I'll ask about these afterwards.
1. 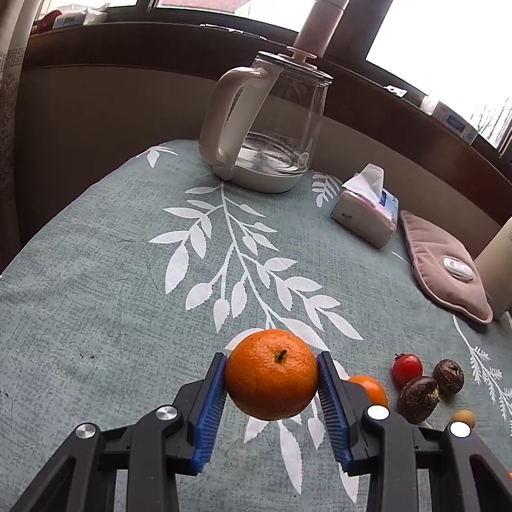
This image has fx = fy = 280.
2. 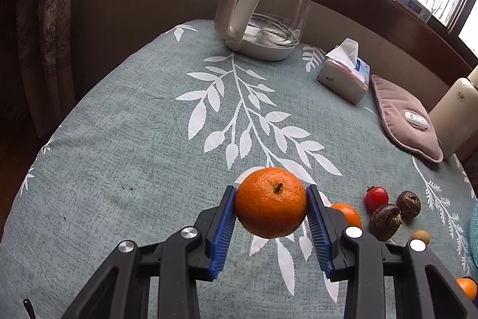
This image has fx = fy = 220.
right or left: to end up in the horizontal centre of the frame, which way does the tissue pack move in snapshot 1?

left

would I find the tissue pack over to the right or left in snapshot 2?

right

